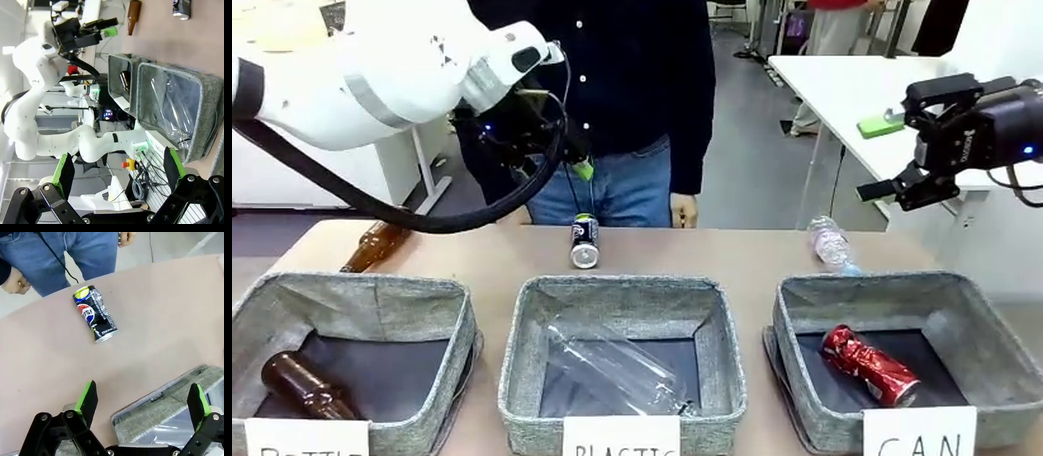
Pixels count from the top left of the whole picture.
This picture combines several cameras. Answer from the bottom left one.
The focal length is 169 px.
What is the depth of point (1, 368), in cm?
30.0
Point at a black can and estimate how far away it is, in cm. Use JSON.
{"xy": [94, 313], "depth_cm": 31.5}
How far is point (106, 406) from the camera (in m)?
0.352
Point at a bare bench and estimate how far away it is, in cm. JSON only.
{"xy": [168, 325], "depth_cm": 40.0}
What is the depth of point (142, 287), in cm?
39.0
